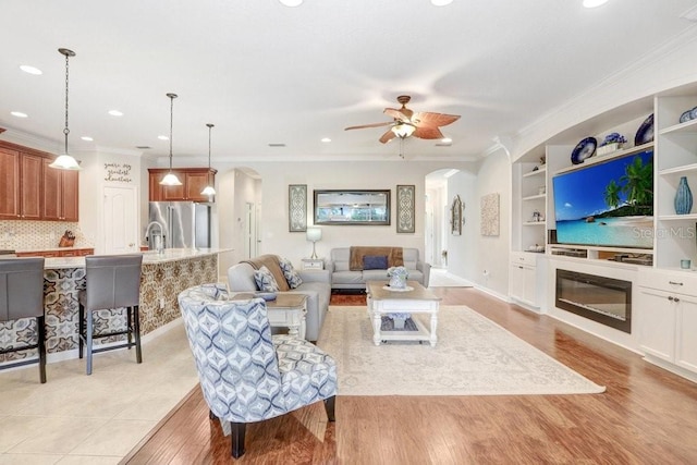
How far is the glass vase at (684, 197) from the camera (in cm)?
300.8
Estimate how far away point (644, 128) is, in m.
3.465
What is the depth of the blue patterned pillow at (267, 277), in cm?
360.0
